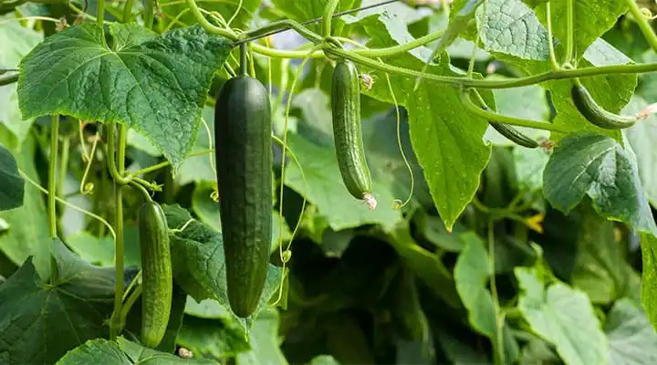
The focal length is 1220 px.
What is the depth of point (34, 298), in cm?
121.4
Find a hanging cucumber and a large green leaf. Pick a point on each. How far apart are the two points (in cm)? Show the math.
Hanging cucumber: pixel (245, 186), depth: about 94.5 cm
Large green leaf: pixel (432, 119), depth: about 123.6 cm
Offset across the image: about 18.3 cm
Depth offset = 123.6 - 94.5 = 29.1 cm
Total distance = sqrt(offset across the image^2 + depth offset^2) = sqrt(18.3^2 + 29.1^2) = 34.4 cm
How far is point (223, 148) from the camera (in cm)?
94.6
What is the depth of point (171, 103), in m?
0.95
